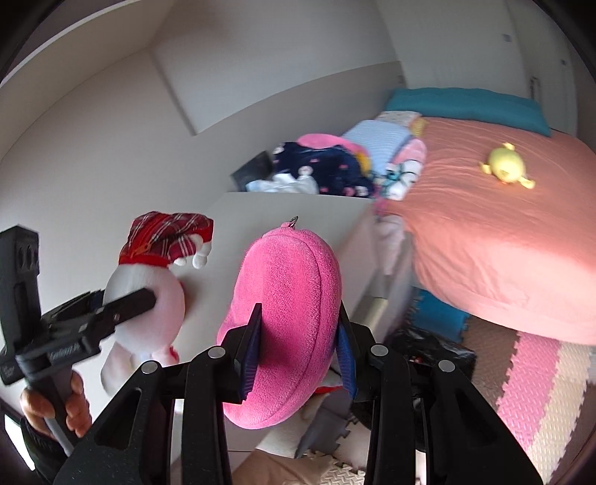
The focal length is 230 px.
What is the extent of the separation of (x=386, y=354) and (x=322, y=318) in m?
0.032

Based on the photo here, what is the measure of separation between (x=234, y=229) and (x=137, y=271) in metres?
0.357

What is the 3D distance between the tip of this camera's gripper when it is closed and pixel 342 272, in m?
0.242

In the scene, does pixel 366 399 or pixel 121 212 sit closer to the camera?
pixel 366 399

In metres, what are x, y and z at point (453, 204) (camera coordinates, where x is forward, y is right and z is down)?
(0.670, 0.558, -0.168)

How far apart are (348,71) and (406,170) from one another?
0.826 m

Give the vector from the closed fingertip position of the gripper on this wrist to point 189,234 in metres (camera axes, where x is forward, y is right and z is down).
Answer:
(0.078, -0.108, -0.053)

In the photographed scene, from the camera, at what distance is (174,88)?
1.549 ft

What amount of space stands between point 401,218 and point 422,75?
7.640ft

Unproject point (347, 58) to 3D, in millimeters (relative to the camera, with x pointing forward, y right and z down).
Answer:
(1027, 311, -1207)

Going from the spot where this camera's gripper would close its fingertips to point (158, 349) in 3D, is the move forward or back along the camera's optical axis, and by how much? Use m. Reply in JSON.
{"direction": "forward", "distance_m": 0.030}

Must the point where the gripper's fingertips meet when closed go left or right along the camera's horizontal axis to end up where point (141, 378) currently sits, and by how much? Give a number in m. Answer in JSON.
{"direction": "left", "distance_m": 0.055}

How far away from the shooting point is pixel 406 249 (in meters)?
0.695

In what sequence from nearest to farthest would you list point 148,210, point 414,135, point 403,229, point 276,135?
point 148,210 < point 403,229 < point 276,135 < point 414,135

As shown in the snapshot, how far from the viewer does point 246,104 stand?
66.9 centimetres

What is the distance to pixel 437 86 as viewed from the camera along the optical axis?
1.701 m

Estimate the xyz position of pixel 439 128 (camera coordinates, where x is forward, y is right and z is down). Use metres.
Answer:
(1.133, 0.932, -0.805)

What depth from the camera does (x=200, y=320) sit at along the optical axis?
1.111 ft

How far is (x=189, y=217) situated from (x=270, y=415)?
197mm

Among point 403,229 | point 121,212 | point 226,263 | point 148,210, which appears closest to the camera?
point 226,263

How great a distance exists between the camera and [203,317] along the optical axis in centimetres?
34.2

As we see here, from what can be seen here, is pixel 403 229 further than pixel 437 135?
No

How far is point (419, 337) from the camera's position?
65.6 centimetres

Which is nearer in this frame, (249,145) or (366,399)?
(366,399)

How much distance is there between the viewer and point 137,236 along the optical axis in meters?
0.179

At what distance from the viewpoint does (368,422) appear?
0.535m

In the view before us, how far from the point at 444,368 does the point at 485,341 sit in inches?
40.21
